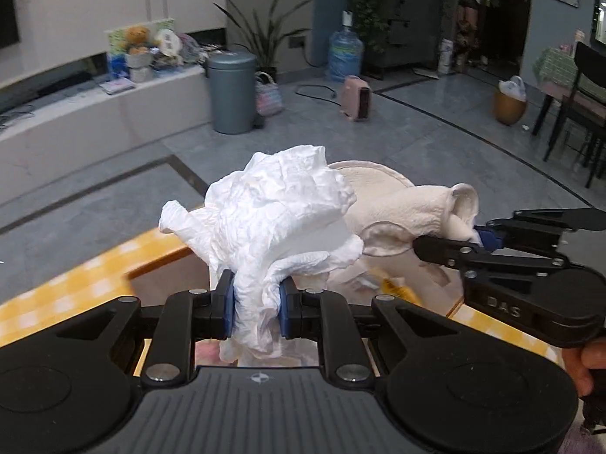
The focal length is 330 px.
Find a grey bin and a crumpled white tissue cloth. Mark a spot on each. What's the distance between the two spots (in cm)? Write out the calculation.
Grey bin: at (231, 93), depth ≈ 151.2 cm
Crumpled white tissue cloth: at (275, 223), depth ≈ 13.5 cm
Offset in the image plane ≈ 54.7 cm
Depth offset = 151.2 − 13.5 = 137.7 cm
Total distance = √(offset in the image plane² + depth offset²) = √(54.7² + 137.7²) = 148.2 cm
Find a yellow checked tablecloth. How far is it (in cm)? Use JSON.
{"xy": [39, 301], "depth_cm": 36.2}
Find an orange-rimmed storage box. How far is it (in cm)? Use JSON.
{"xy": [157, 265], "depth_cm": 28.2}
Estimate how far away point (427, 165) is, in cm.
140.9
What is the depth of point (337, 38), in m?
2.174
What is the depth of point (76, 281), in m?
0.394
